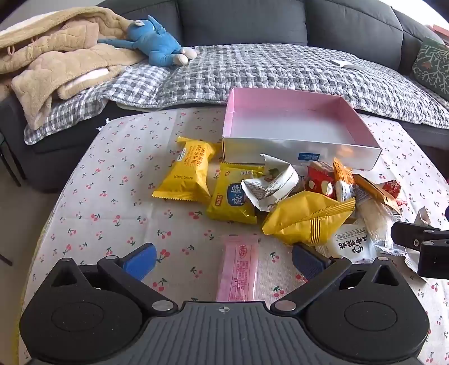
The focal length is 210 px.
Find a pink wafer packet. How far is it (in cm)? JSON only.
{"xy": [237, 278], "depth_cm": 18.3}
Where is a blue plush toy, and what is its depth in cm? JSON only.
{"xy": [148, 36], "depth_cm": 57.7}
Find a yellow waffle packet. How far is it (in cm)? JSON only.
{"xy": [229, 204], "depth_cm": 24.3}
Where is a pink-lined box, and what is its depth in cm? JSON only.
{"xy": [297, 127], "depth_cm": 37.3}
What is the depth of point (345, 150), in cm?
26.8
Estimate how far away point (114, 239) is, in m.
0.24
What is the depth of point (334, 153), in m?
0.28
